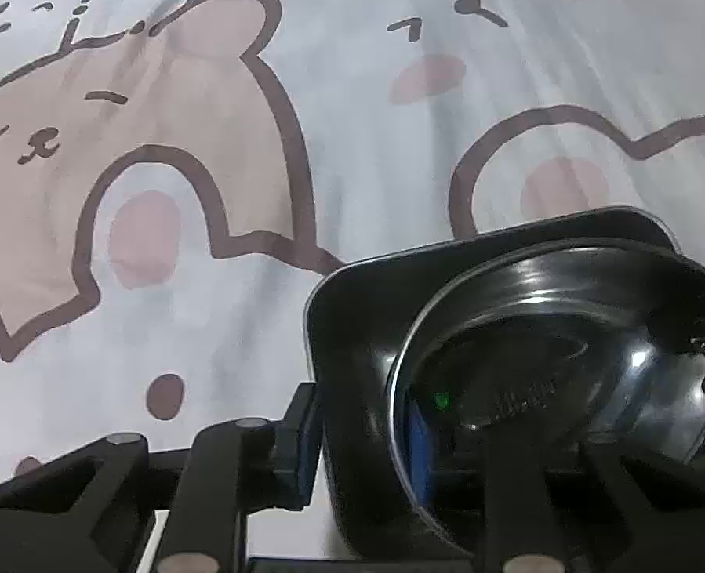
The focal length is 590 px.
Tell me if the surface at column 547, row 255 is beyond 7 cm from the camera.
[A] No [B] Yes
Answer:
[B] Yes
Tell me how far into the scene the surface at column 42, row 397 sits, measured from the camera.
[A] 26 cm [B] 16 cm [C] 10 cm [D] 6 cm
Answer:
[A] 26 cm
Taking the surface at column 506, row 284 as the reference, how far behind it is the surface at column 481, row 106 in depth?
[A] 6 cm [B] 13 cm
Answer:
[B] 13 cm
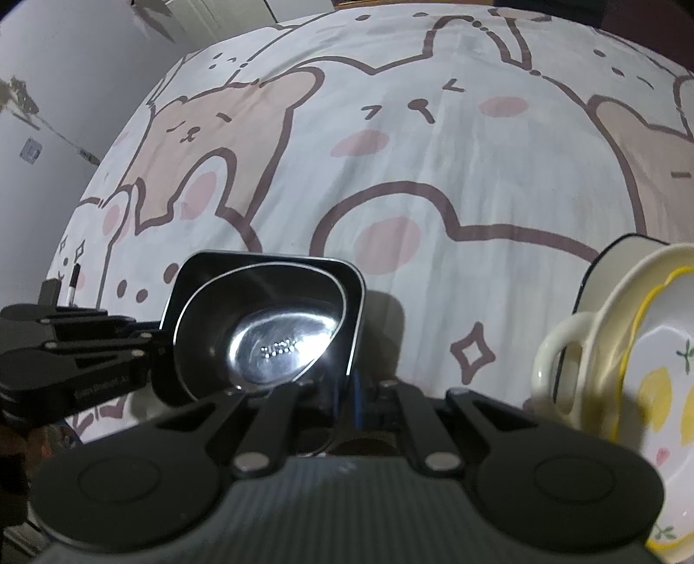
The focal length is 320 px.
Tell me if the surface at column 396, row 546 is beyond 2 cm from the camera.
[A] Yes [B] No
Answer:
[A] Yes
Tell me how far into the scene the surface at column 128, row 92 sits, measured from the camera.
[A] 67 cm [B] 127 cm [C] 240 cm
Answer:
[A] 67 cm
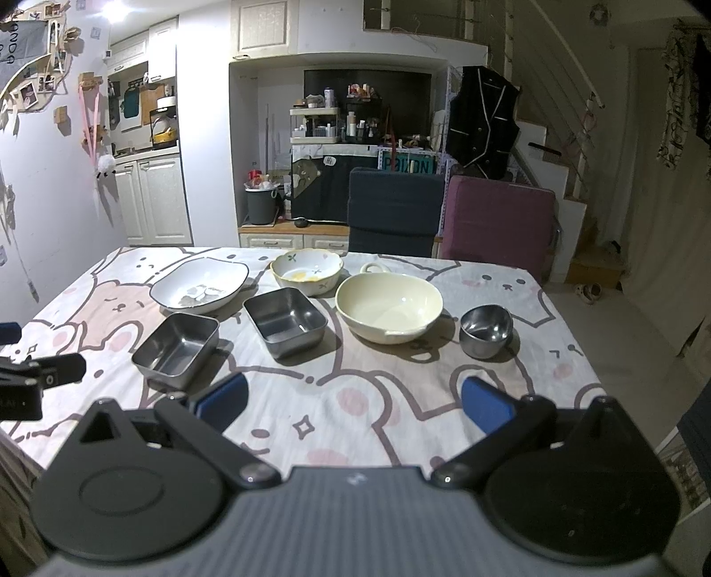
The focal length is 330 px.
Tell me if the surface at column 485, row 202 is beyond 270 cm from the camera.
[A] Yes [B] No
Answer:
[B] No
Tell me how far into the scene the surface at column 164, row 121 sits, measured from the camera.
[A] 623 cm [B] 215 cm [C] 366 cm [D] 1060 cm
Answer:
[B] 215 cm
